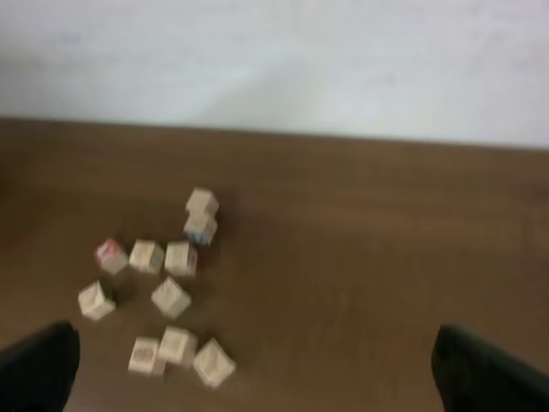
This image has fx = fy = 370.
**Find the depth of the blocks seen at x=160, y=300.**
~43.1 cm.

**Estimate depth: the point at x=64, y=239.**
~55.9 cm.

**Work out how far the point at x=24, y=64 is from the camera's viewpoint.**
~62.2 cm.

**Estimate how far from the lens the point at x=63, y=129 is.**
~72.7 cm.

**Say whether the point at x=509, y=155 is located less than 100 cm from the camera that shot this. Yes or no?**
Yes.

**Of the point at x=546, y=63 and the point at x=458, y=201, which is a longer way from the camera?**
The point at x=458, y=201.

